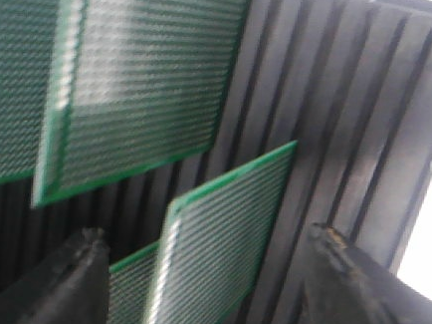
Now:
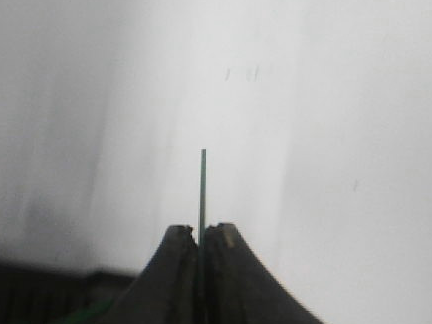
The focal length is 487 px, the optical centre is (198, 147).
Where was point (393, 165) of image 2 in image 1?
out of view
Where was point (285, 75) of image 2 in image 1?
out of view
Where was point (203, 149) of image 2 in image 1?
out of view
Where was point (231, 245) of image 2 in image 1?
on the gripper
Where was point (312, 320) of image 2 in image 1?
on the gripper
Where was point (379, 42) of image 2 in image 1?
out of view
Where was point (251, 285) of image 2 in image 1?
on the gripper
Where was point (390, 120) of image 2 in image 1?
out of view
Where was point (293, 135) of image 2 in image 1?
out of view
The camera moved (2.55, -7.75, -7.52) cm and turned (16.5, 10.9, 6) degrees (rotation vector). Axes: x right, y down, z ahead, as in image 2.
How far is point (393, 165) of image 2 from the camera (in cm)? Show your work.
Same point in image 1: out of view, so can't triangulate
Depth ≈ 28.1 cm
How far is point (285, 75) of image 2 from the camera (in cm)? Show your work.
Same point in image 1: out of view, so can't triangulate
Depth ≈ 28.8 cm
